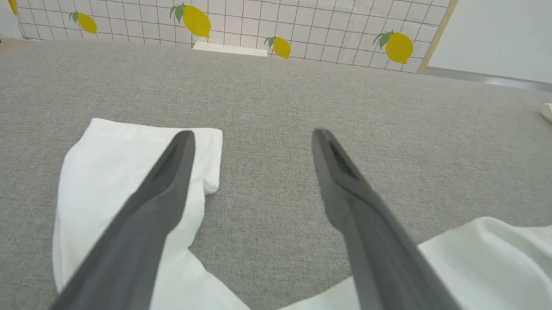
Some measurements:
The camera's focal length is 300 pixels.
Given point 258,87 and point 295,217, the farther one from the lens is point 258,87.
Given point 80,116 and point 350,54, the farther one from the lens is point 350,54.
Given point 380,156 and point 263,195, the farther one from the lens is point 380,156.
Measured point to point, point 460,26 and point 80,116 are 115.3cm apart.
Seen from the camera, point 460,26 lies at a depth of 99.9cm.
